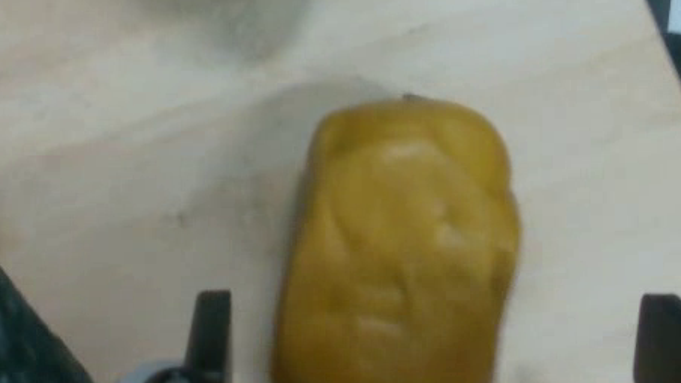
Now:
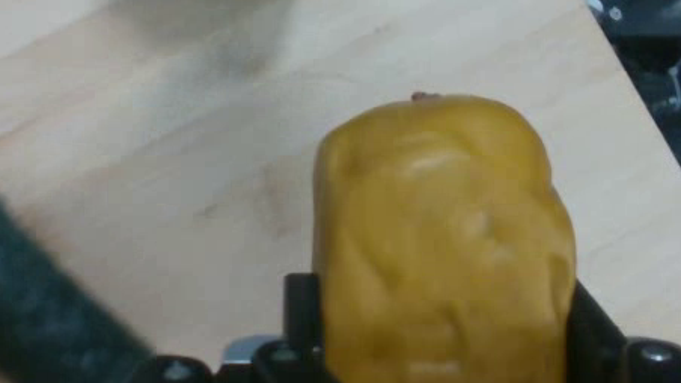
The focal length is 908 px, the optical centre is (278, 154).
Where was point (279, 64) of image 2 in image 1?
[291, 55]
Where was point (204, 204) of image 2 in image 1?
[179, 206]
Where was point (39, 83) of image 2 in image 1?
[7, 38]
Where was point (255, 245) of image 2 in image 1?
[233, 263]
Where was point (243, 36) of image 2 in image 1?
[253, 17]
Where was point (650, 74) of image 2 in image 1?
out of view
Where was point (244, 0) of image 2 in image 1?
out of view
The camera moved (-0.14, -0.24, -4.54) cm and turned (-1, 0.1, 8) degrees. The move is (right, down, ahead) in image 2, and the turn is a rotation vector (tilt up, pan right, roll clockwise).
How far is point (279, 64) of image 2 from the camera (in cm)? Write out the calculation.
In image 1: (291, 55)
Lens distortion: small
With the camera's turn undone = (291, 55) rotated by (1, -0.1, -8) degrees = (274, 38)
Shift in y = 38 - 64 = -26 px
Pixels from centre = 38 - 154 = -116 px
Depth = (focal length · move down - pixels from centre · move ahead) / shift = (908 · (-0.24) - (-116) · (-4.54)) / (-26) = (-217.92 - 526.64) / (-26) = -744.56 / (-26) = 28.6 cm
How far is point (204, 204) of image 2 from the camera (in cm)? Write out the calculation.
In image 1: (179, 206)
Lens distortion: small
With the camera's turn undone = (179, 206) rotated by (1, -0.1, -8) degrees = (185, 204)
Shift in x = 185 - 204 = -19 px
Pixels from centre = 185 - 278 = -93 px
Depth = (focal length · move right - pixels from centre · move ahead) / shift = (908 · (-0.14) - (-93) · (-4.54)) / (-19) = (-127.12 - 422.22) / (-19) = -549.34 / (-19) = 28.9 cm
